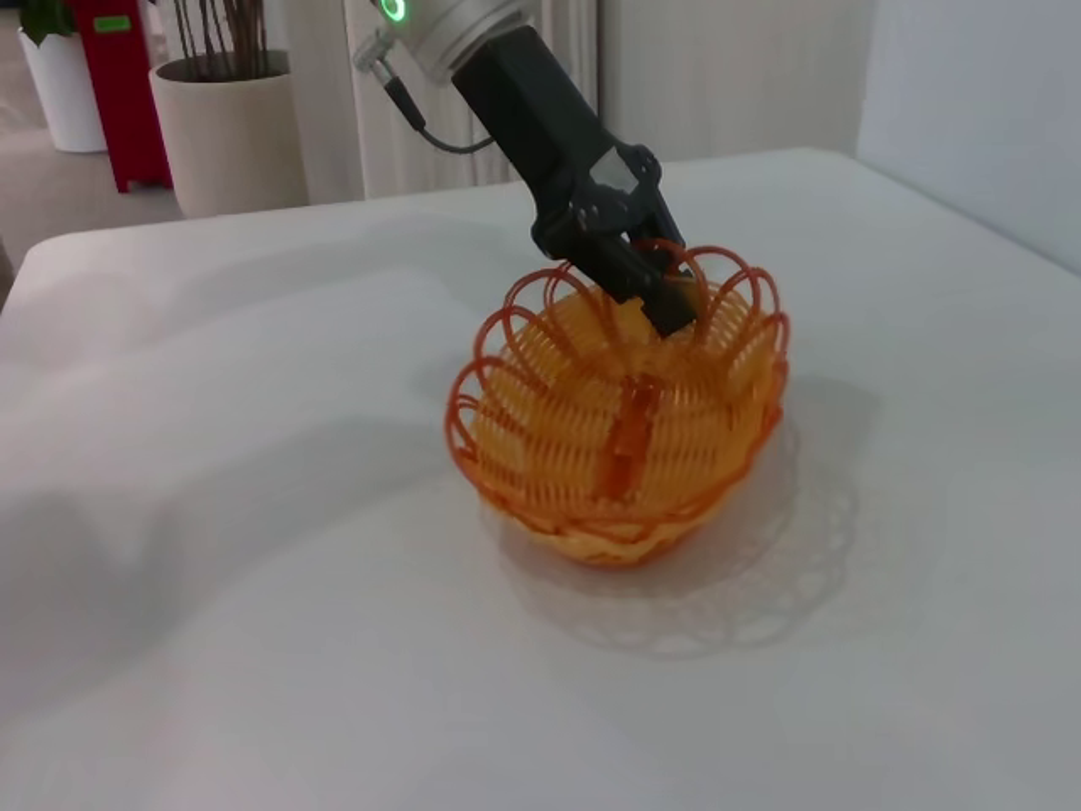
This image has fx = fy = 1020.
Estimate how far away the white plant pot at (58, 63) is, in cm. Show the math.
Real size ≈ 27.9 cm
Opposite edges: (50, 36), (78, 150)
Apparent size = sqrt((78 - 50)^2 + (150 - 36)^2) = 117 px
Depth = focal length * real size / apparent size = 1020 * 27.9 / 117 = 243.2 cm
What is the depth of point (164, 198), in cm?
232.7
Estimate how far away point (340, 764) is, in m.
0.291
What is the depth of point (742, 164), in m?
0.773
